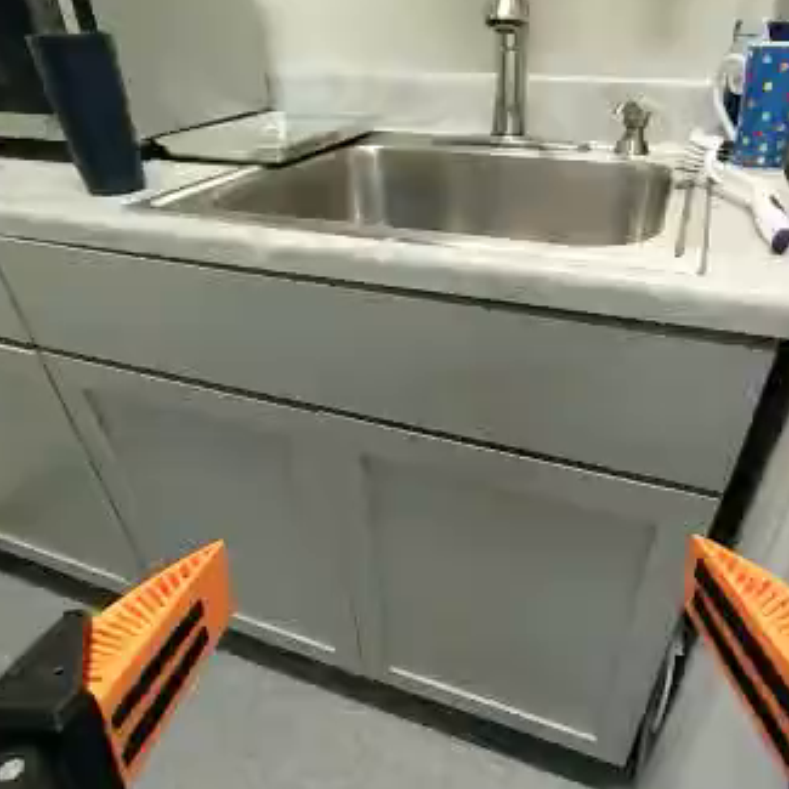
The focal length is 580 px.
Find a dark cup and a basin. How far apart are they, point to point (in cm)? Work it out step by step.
Dark cup: at (78, 64), depth ≈ 60.3 cm
Basin: at (375, 185), depth ≈ 95.4 cm
Gap in the image plane ≈ 26.8 cm
Depth gap = 95.4 − 60.3 = 35.1 cm
Straight-line distance = √(gap in the image plane² + depth gap²) = √(26.8² + 35.1²) = 44.2 cm
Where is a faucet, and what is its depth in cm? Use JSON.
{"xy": [511, 8], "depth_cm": 79.8}
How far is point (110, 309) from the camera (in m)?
0.691
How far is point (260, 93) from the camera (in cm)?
102.3
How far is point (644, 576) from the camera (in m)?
0.631
